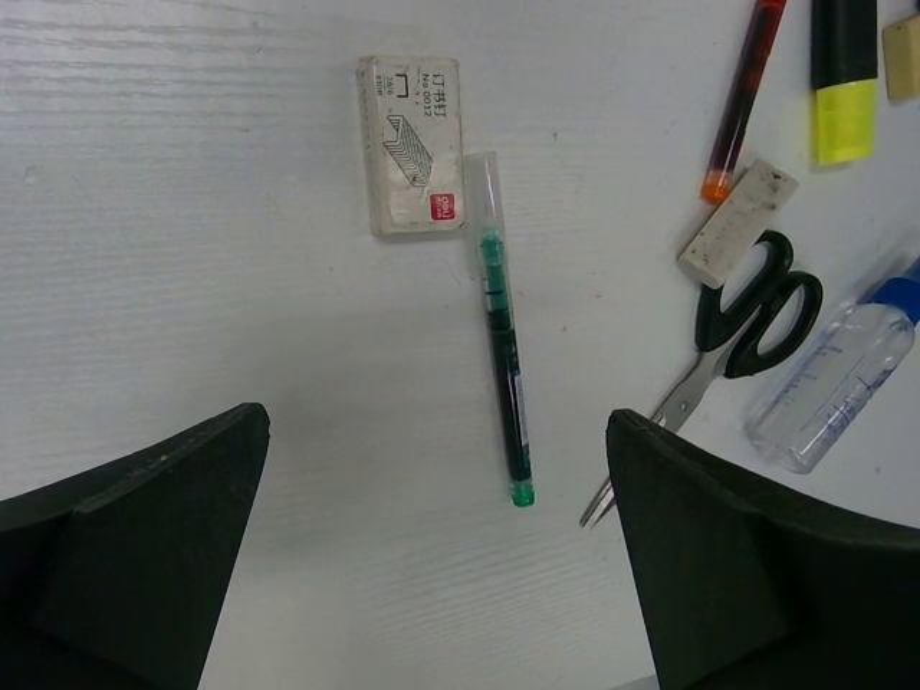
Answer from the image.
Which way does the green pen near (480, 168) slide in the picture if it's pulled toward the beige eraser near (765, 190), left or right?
Right.
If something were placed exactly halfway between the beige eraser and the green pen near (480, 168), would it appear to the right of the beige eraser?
No.
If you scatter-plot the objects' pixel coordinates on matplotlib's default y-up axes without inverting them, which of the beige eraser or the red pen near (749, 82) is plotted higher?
The beige eraser.
